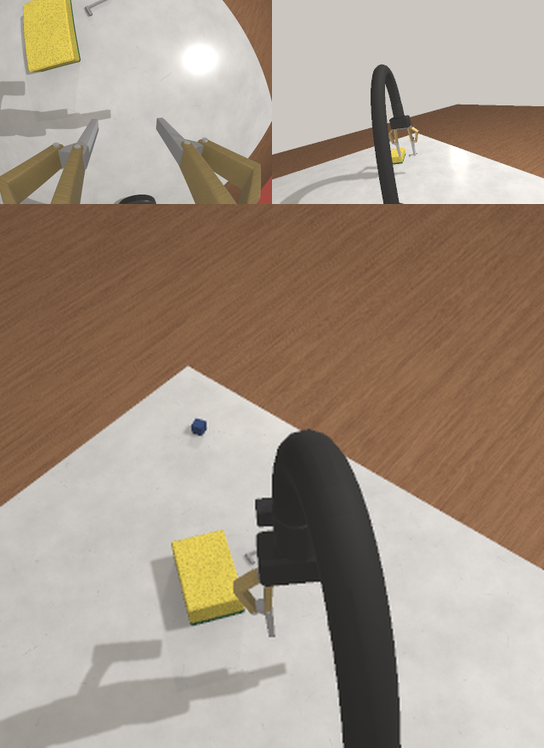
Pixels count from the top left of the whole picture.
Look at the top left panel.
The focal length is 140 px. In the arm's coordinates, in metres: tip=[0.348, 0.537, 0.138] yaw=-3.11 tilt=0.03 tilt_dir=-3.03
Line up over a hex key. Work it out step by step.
Hex key: pixel (95, 4)
Going straight down, the gripper lands at: (123, 107)
Error right in the image ≈ -0.043 m
Error up in the image ≈ 0.161 m
Image right, in the arm's axes = (cos(yaw), sin(yaw)) = (cos(-3.11), sin(-3.11)) = (-1.000, -0.032)
Image up, in the arm's axes = (-sin(yaw), cos(yaw)) = (0.032, -1.000)
Move = error right × image right + error up × image up = -0.043 × (-1.000, -0.032) + 0.161 × (0.032, -1.000) = (0.048, -0.160) m
New position = tip + move = (0.348, 0.537) + (0.048, -0.160) = (0.396, 0.377) m
Distance to move = √(0.048² + (-0.160)²) = 0.167 m
Lined up before moving (within 0.02 m)? 0.167 ≥ 0.02, so no
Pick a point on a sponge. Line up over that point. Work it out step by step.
Sponge: pixel (49, 32)
Going straight down, the gripper lands at: (123, 107)
Error right in the image ≈ -0.100 m
Error up in the image ≈ 0.109 m
Image right, in the arm's axes = (cos(yaw), sin(yaw)) = (cos(-3.11), sin(-3.11)) = (-1.000, -0.032)
Image up, in the arm's axes = (-sin(yaw), cos(yaw)) = (0.032, -1.000)
Move = error right × image right + error up × image up = -0.100 × (-1.000, -0.032) + 0.109 × (0.032, -1.000) = (0.103, -0.106) m
New position = tip + move = (0.348, 0.537) + (0.103, -0.106) = (0.451, 0.431) m
Distance to move = √(0.103² + (-0.106)²) = 0.148 m
Lined up before moving (within 0.02 m)? 0.148 ≥ 0.02, so no
